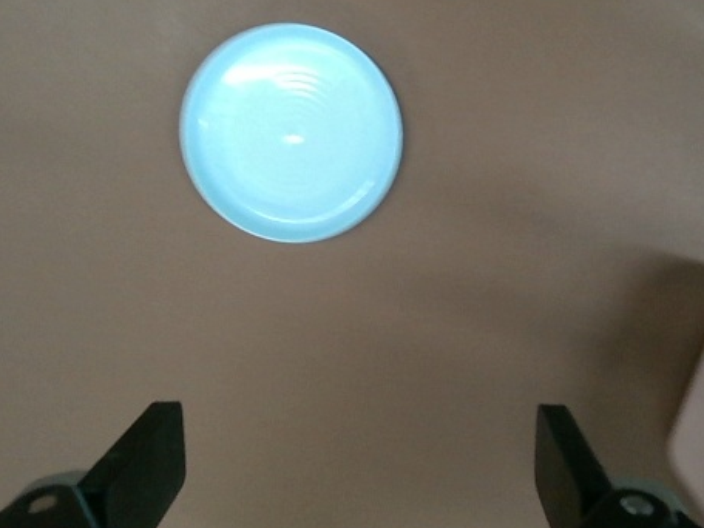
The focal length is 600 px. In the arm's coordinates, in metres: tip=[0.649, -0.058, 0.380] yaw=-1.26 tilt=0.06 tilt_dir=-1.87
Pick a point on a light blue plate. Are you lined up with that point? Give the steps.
Light blue plate: at (291, 124)
Going straight down, the gripper lands at: (366, 230)
Gap right in the image ≈ -0.064 m
Gap up in the image ≈ 0.096 m
Image right, in the arm's axes = (cos(yaw), sin(yaw)) = (cos(-1.26), sin(-1.26)) = (0.306, -0.952)
Image up, in the arm's axes = (-sin(yaw), cos(yaw)) = (0.952, 0.306)
Move = gap right × image right + gap up × image up = -0.064 × (0.306, -0.952) + 0.096 × (0.952, 0.306) = (0.072, 0.090) m
Target = tip + move = (0.649, -0.058) + (0.072, 0.090) = (0.721, 0.032) m
Length of the move = √(0.072² + 0.090²) = 0.115 m
Lined up (within 0.02 m)? 0.115 ≥ 0.02, so no
